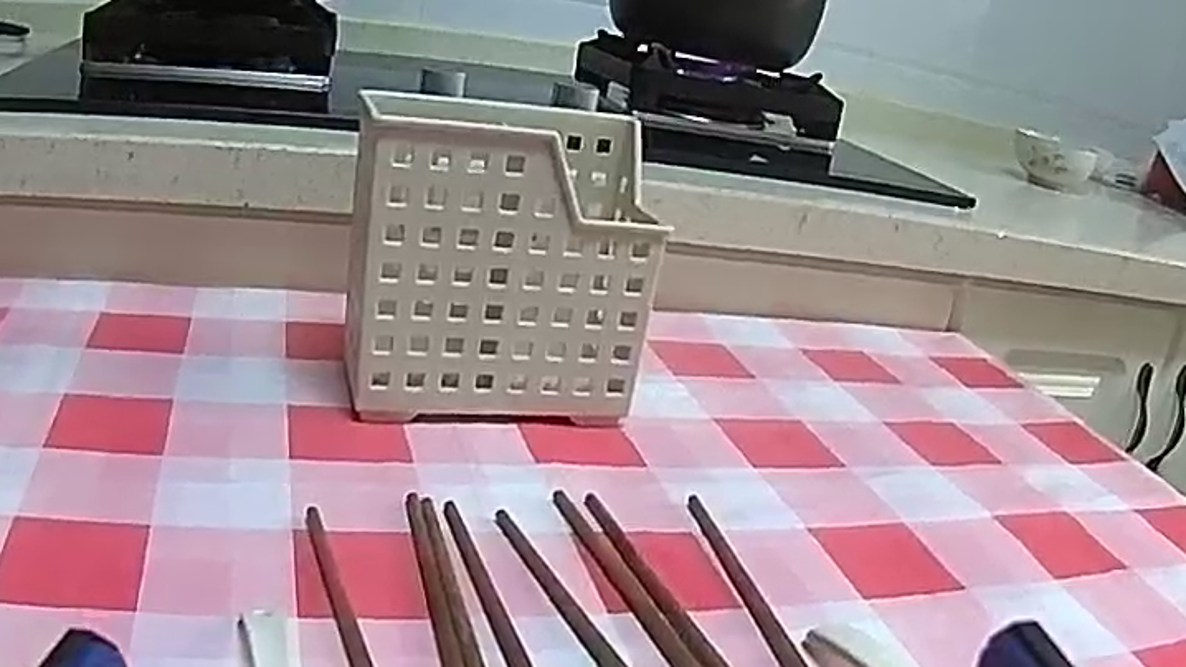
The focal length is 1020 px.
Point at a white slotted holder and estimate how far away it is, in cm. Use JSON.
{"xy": [502, 276], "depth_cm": 47.5}
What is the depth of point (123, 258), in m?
0.60
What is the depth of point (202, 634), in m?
0.32
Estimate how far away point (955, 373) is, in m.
0.69
